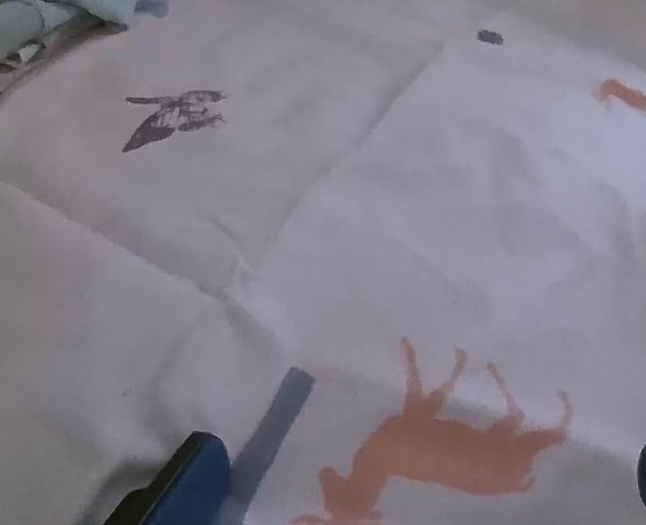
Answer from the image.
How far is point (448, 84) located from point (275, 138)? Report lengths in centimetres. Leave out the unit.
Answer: 13
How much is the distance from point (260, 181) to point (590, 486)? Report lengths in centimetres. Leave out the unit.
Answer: 16
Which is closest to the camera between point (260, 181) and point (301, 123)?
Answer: point (260, 181)
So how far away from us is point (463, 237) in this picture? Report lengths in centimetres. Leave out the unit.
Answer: 19
